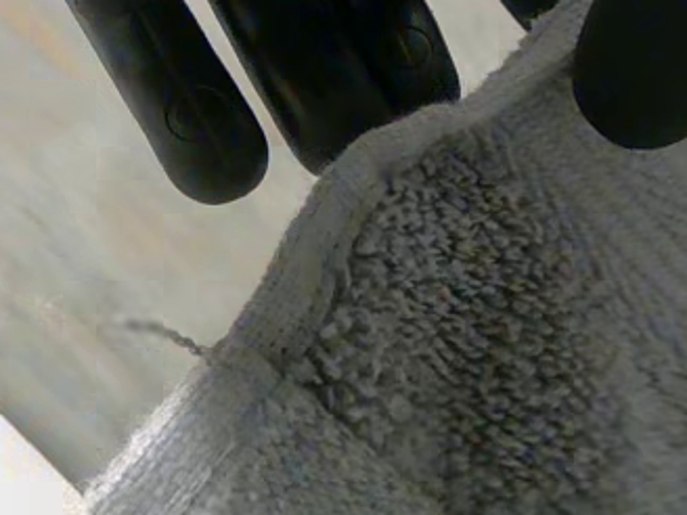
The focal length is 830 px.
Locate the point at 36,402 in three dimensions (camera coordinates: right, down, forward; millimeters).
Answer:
(-240, 114, 691)

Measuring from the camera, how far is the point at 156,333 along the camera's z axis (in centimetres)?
69.0

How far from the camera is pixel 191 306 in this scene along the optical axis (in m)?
0.69

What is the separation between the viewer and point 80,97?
670 millimetres

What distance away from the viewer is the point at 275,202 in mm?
684

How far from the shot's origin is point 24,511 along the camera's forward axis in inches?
24.60

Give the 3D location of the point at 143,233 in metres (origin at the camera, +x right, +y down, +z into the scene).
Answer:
(-0.159, -0.021, 0.682)

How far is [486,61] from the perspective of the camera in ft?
2.24

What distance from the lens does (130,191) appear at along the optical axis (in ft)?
2.23

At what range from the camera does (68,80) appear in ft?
2.19

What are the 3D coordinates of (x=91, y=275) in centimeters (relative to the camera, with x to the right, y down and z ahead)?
(-19.9, 1.3, 68.3)

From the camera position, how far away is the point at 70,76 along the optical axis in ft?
2.19
